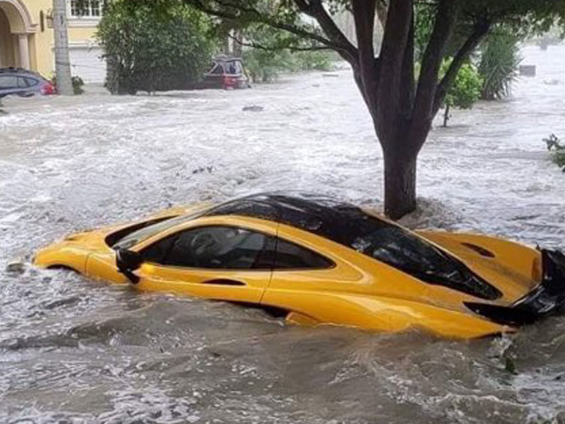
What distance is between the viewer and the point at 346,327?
17.5 feet

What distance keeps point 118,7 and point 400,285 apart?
6274 millimetres

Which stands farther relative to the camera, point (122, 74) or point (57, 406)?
point (122, 74)

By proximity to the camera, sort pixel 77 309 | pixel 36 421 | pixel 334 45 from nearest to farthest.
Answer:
pixel 36 421, pixel 77 309, pixel 334 45

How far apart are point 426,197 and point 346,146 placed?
634 cm

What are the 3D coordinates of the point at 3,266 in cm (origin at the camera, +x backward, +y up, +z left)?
(-836, -56, 286)

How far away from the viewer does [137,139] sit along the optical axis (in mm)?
18865

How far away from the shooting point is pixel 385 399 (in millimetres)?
4735

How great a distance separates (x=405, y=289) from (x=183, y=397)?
1.59 meters

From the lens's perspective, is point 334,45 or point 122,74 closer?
point 334,45

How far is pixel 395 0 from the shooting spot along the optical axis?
9.29 metres

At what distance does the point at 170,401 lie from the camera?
15.6 ft

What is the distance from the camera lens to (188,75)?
1272 inches

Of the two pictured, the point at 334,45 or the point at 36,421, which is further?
the point at 334,45

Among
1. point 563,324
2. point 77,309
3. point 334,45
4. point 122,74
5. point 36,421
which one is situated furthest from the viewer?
point 122,74

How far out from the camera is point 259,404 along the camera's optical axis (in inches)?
186

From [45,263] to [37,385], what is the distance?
7.36 feet

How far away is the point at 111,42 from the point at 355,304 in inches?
1072

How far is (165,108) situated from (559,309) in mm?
21208

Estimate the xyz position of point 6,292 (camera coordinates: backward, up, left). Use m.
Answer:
(-7.23, -0.71, 2.44)

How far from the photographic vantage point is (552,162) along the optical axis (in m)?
15.4

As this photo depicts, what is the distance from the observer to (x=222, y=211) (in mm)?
6278

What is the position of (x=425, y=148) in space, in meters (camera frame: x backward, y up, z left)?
(-17.70, 1.37, -3.09)
